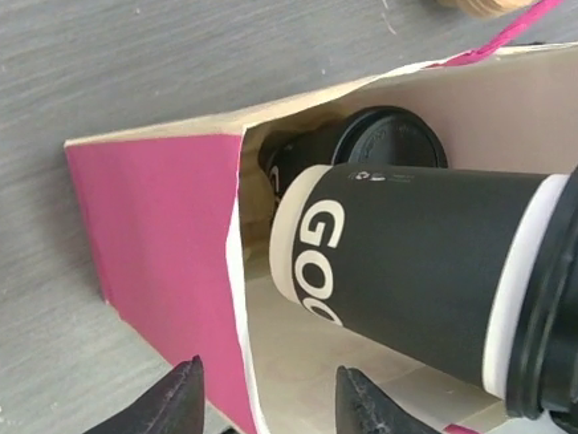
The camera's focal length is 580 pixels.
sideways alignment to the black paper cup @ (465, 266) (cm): right: 6.0
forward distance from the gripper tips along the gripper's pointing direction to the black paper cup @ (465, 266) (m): 0.039
